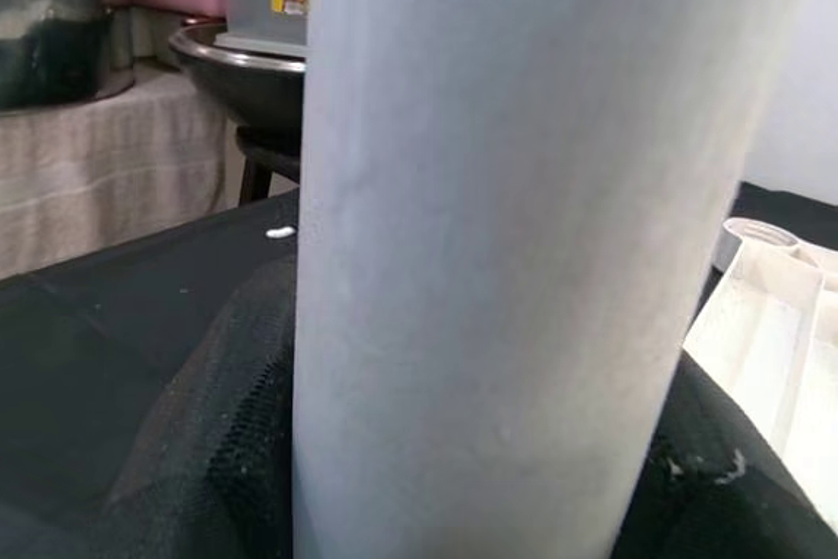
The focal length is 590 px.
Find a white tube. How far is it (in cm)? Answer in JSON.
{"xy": [547, 47], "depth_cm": 4.7}
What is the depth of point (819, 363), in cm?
31.5
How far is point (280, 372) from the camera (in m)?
0.06
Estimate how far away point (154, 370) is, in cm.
27.7
